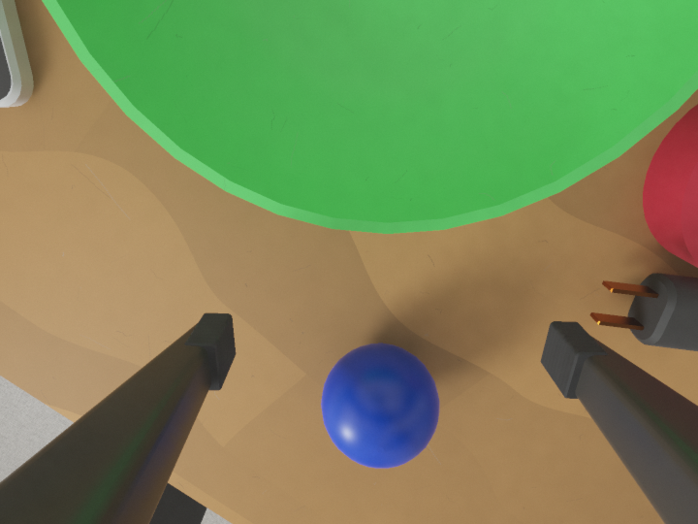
The direct distance between pixel x=669, y=250 and the ball at x=380, y=406 works out to 11.2cm.
In terms of distance to the camera, between pixel x=236, y=65 and pixel x=669, y=250 the larger belongs to pixel x=669, y=250.
Depth comparison of pixel x=538, y=108 and the ball at x=380, y=406: the farther is the ball at x=380, y=406.
